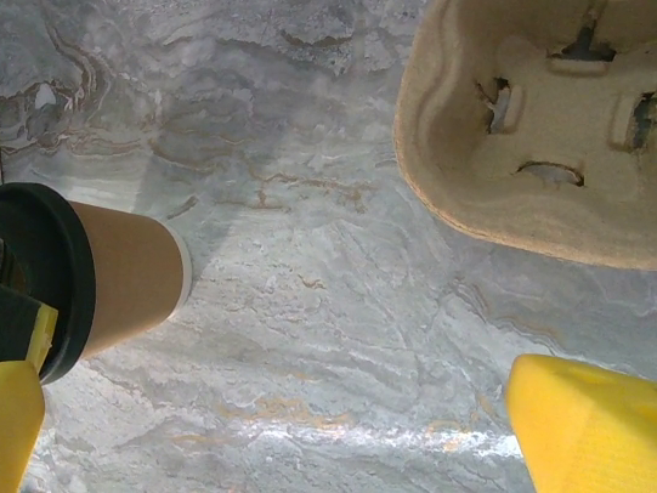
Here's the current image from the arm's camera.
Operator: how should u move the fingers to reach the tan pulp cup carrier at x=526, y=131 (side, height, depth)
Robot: right by 99 mm / up by 19 mm / forward by 108 mm
